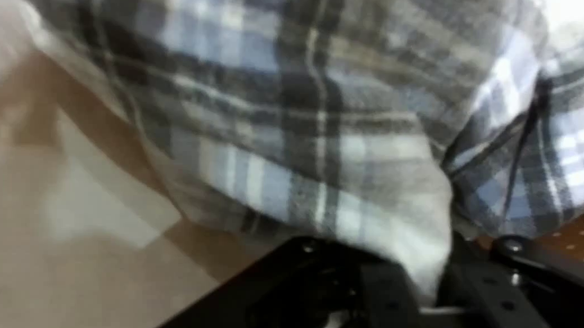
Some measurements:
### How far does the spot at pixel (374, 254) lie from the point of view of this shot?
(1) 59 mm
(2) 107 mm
2

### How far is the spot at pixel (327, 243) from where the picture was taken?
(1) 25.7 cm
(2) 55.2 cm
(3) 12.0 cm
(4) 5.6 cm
3

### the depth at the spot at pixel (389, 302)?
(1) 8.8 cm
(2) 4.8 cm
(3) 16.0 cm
1

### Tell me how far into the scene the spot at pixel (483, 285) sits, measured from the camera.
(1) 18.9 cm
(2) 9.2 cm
2

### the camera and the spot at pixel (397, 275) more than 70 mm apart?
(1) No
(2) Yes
2

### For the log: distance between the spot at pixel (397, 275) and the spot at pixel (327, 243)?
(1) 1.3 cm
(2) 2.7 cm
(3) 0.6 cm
2

